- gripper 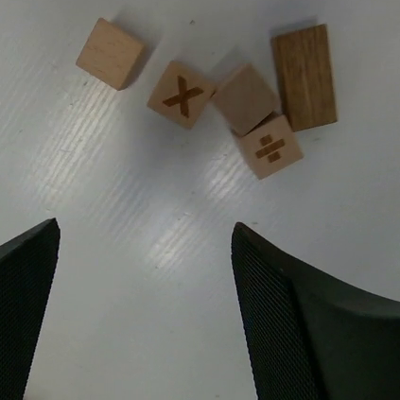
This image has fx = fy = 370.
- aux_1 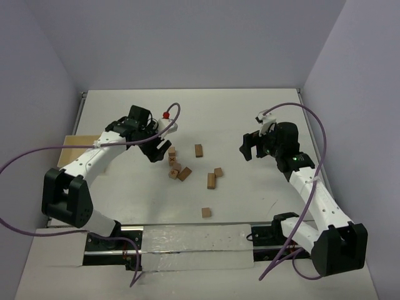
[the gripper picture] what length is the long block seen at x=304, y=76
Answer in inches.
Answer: 2.4 inches
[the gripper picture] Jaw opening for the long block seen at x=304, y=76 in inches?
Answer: 1.3 inches
